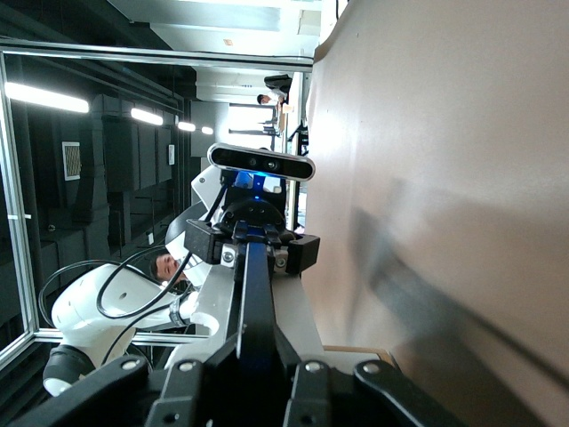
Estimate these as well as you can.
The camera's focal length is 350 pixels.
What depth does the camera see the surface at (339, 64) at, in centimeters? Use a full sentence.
Seen from the camera, the surface at (339, 64) lies at a depth of 80.8 centimeters.
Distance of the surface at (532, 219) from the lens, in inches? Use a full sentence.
Looking through the camera, the surface at (532, 219) is about 7.5 inches away.
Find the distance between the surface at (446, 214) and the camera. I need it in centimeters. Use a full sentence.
The depth of the surface at (446, 214) is 28.6 centimeters.
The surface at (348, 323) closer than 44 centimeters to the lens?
no
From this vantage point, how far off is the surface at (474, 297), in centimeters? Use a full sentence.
From the lens, the surface at (474, 297) is about 24.1 centimeters away.
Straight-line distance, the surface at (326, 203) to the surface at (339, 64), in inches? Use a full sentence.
The segment joining the surface at (326, 203) and the surface at (339, 64) has a length of 13.4 inches.
